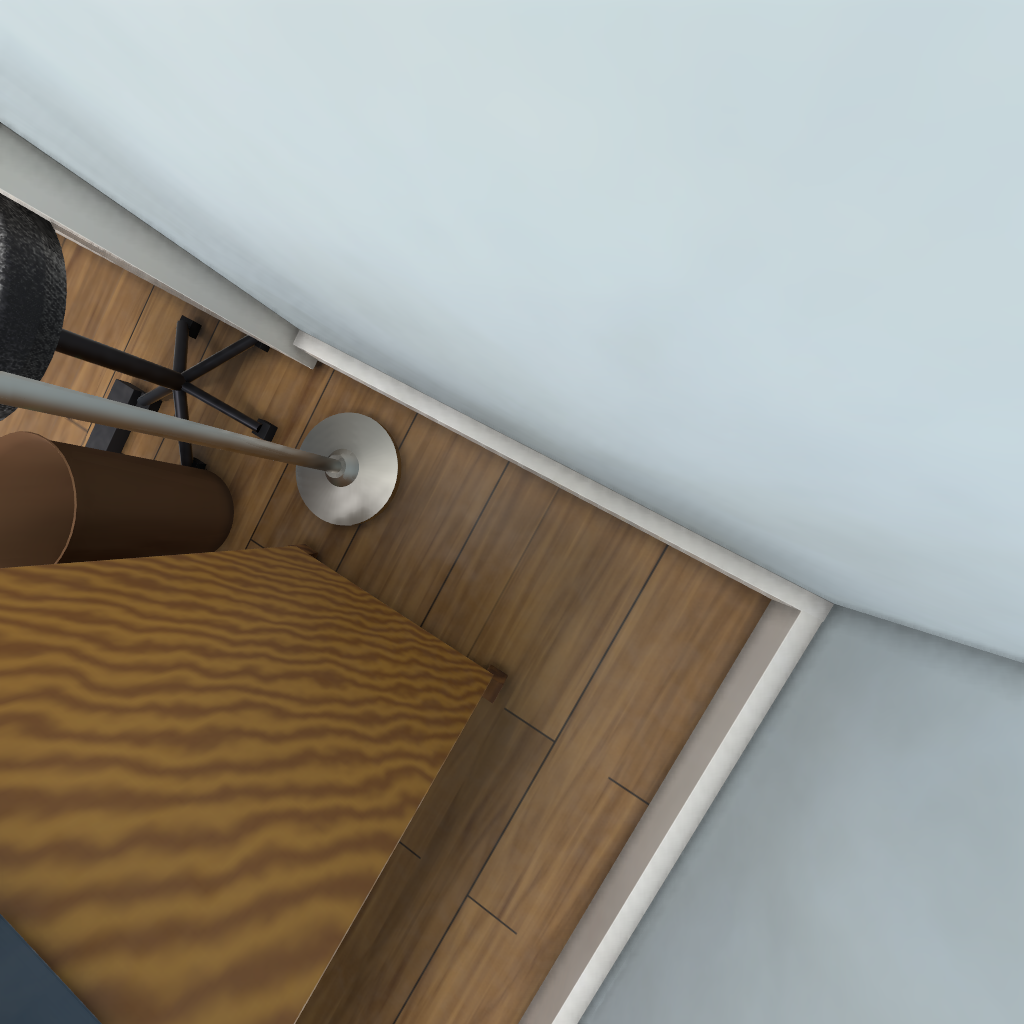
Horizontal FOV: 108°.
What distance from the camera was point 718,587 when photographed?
2.680ft

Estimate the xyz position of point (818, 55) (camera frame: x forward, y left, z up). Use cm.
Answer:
(6.5, -5.5, 8.1)

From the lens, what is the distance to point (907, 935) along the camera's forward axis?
36.5 cm

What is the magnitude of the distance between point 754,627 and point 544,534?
499mm

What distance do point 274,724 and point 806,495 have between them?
603 millimetres

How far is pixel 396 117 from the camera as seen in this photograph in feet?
0.417

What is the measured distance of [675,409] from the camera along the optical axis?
0.236 metres

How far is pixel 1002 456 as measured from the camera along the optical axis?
0.434 feet

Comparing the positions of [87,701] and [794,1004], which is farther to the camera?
[794,1004]

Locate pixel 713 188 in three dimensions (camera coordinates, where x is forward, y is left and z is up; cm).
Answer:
(9.6, -5.3, 8.4)

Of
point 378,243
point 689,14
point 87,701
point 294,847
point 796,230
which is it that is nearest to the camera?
point 689,14

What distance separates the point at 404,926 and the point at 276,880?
94.4 centimetres

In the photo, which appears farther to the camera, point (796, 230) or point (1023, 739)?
point (1023, 739)

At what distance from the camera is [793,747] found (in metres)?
0.601

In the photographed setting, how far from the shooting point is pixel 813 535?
341 mm

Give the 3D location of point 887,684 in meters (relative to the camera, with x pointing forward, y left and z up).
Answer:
(0.512, -0.522, -0.240)

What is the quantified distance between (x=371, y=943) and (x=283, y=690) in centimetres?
95.8

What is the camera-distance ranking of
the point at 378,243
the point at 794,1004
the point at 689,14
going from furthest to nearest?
1. the point at 794,1004
2. the point at 378,243
3. the point at 689,14

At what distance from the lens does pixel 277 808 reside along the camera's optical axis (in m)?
0.371

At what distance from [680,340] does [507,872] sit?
118.6 cm

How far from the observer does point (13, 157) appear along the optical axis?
0.458m

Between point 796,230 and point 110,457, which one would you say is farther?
point 110,457

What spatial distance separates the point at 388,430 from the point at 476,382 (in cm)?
59.3
